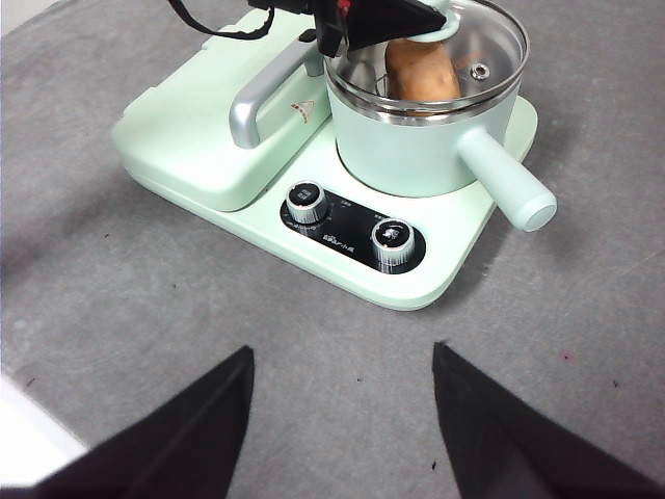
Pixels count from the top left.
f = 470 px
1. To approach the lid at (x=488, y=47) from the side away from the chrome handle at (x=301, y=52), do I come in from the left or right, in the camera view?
right
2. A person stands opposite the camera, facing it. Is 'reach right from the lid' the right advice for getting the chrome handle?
yes
